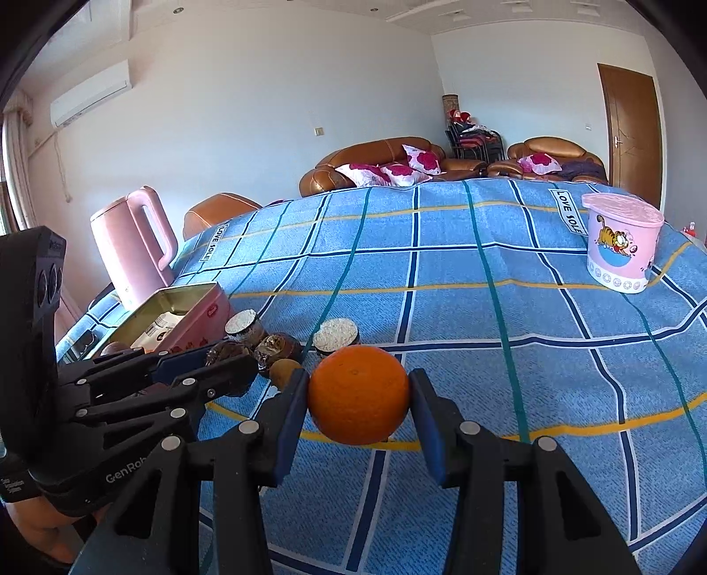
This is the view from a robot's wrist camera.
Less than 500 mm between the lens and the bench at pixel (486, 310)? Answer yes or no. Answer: Yes.
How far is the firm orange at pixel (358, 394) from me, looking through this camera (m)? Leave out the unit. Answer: 0.100
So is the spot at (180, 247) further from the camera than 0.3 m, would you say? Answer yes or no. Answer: Yes.
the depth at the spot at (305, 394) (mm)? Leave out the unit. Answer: 107
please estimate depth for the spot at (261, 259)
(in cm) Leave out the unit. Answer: 39.6
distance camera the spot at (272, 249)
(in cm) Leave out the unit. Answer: 40.5
